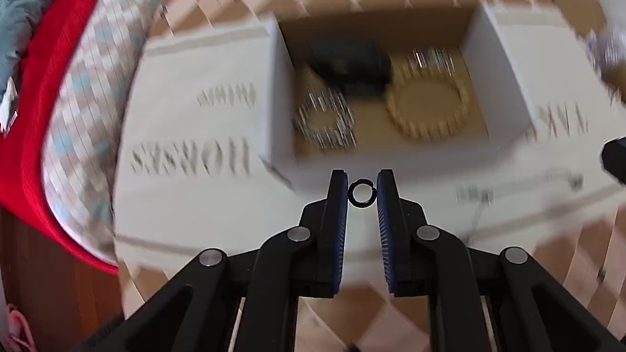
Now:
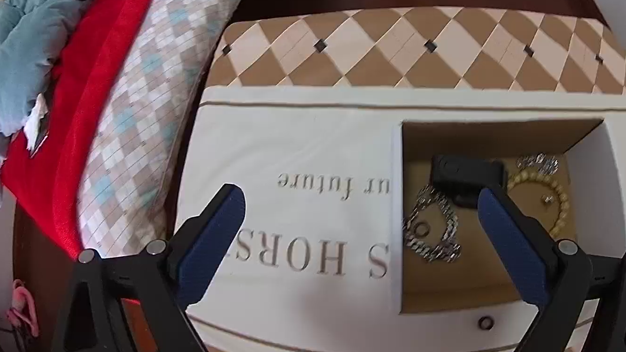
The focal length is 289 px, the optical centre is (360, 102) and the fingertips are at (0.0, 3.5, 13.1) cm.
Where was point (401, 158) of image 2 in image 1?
[281, 49]
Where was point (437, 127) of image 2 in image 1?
[312, 21]
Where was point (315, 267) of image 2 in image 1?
[226, 168]
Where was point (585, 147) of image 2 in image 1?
[474, 37]
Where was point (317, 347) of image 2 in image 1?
[229, 247]
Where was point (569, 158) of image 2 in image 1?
[465, 56]
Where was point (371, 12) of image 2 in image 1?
out of view
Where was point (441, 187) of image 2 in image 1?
[330, 83]
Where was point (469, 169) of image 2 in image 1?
[338, 48]
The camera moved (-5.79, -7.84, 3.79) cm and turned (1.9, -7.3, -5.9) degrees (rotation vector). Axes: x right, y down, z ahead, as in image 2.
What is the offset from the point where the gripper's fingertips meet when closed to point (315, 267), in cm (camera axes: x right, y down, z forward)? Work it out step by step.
Match in image 1: (226, 168)
Lens distortion: too large to triangulate
Depth ~ 20.3 cm
Right of the camera ~ -3.6 cm
Down from the camera ~ 13.3 cm
From the fingertips = (right, down, depth) - fingertips = (-3.6, 13.3, 20.3) - (0.0, 3.5, 13.1) = (-3.6, 9.8, 7.2) cm
If I closed now, would that point be between the fingertips? no
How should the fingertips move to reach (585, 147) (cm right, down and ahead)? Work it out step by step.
Match in image 1: (474, 37)
Lens distortion: too large to triangulate
Depth ~ 19.5 cm
Right of the camera ~ 19.9 cm
Down from the camera ~ 4.0 cm
From the fingertips = (right, down, depth) - fingertips = (19.9, 4.0, 19.5) - (0.0, 3.5, 13.1) = (19.9, 0.5, 6.4) cm
If I closed now, would that point be between the fingertips? no
